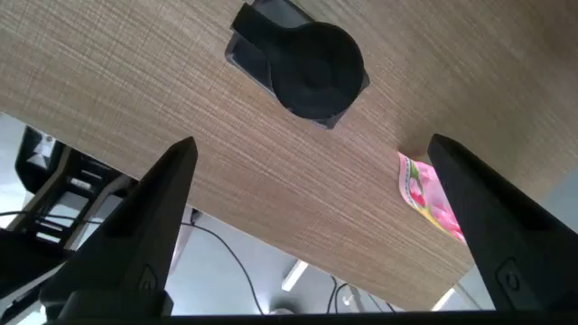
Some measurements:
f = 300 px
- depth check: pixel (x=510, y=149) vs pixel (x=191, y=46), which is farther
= pixel (x=510, y=149)
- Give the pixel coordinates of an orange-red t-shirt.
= Orange-red t-shirt not found.
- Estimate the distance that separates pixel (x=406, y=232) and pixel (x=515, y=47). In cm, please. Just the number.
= 18.4
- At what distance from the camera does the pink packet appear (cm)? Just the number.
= 22.0
